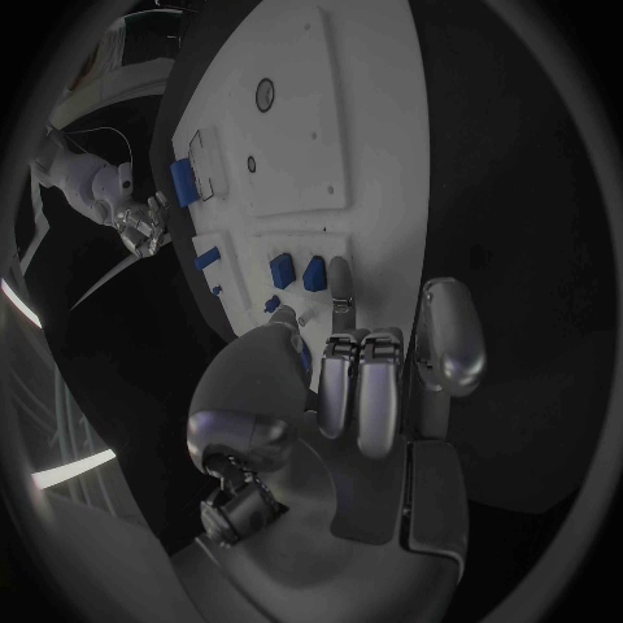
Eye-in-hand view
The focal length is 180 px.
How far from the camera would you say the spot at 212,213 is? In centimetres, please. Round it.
Measured from the camera, the spot at 212,213 is 22 cm away.

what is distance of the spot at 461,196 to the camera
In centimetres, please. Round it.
Along the camera's viewing axis, the spot at 461,196 is 7 cm out.

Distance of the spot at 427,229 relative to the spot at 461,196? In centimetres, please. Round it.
Measured point to point, the spot at 461,196 and the spot at 427,229 are 3 cm apart.

